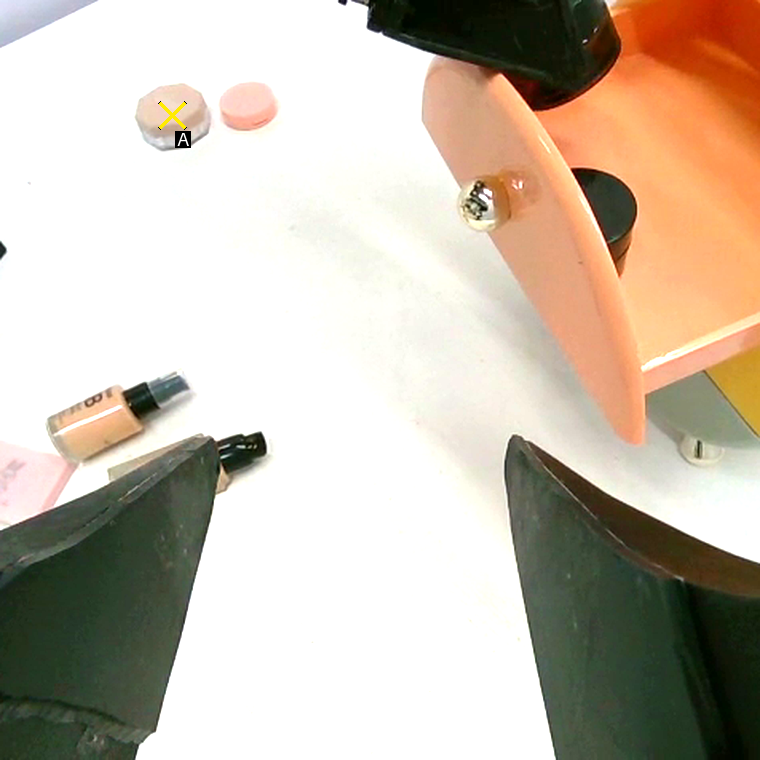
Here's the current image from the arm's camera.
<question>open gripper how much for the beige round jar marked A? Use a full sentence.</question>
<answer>To grasp the beige round jar marked A, the gripper must open about 68 mm.</answer>
